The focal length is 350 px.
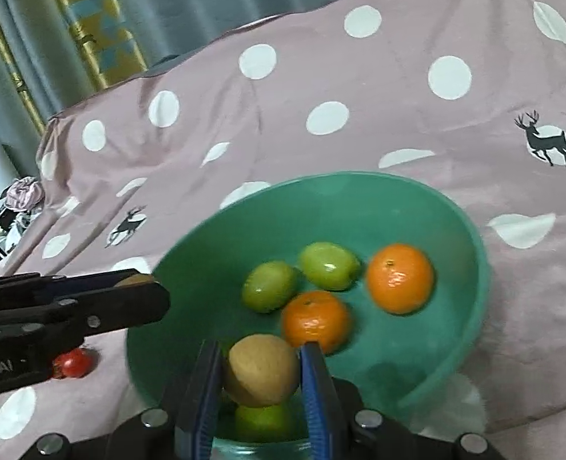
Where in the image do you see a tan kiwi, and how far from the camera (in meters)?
(263,371), 0.102 meters

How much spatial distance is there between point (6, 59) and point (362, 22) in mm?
1224

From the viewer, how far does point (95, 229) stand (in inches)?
20.13

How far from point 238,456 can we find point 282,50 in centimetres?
61.1

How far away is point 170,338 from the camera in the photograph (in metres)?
0.21

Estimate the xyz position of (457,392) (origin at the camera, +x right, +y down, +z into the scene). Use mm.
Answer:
(101, 90, 167)

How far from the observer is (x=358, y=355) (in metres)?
0.21

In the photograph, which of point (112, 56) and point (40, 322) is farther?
point (112, 56)

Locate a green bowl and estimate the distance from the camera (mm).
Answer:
(463, 233), 169 mm

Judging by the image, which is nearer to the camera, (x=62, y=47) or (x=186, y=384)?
(x=186, y=384)

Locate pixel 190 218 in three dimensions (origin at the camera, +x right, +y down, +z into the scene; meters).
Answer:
(-0.119, -0.016, 0.444)

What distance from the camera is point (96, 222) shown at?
554mm

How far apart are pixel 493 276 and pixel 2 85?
1.59 m

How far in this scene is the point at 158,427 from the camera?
68 mm

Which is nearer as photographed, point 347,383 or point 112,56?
point 347,383

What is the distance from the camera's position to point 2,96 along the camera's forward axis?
99.3 centimetres

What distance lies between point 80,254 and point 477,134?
1.897 ft

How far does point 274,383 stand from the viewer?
10.1 centimetres

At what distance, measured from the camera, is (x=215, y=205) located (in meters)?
0.45
